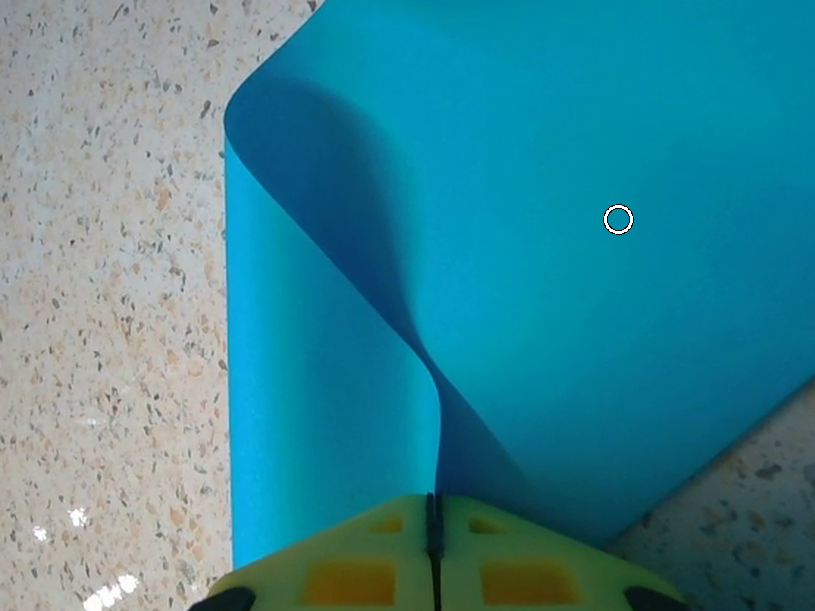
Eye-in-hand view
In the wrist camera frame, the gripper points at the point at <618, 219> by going up.
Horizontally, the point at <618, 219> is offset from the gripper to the right.
